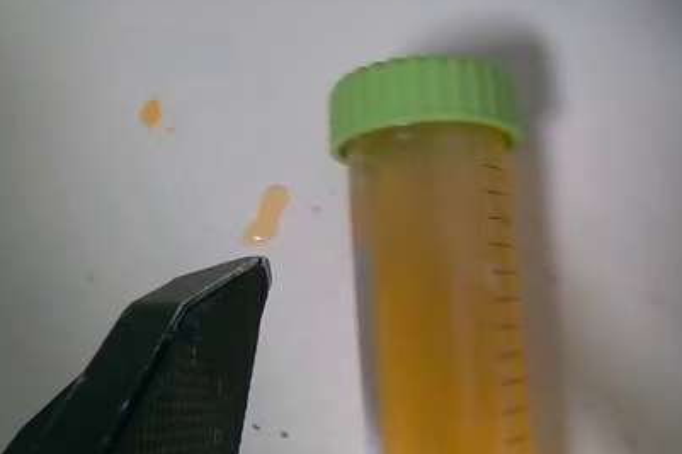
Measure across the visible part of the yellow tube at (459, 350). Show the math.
Physical size ≈ 2.9 cm
Endpoints: (361, 356), (524, 347)
Size in the image = √((524 − 361)² + (356 − 347)²) = 163 px
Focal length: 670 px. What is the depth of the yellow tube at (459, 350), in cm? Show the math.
Distance from the camera = focal length × physical size / size in the image = 670 × 2.9 / 163 = 11.9 cm
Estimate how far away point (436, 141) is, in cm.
11.7
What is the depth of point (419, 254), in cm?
11.6
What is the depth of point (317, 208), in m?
0.150
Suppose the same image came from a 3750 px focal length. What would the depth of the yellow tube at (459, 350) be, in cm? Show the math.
Distance from the camera = focal length × physical size / size in the image = 3750 × 2.9 / 163 = 66.7 cm
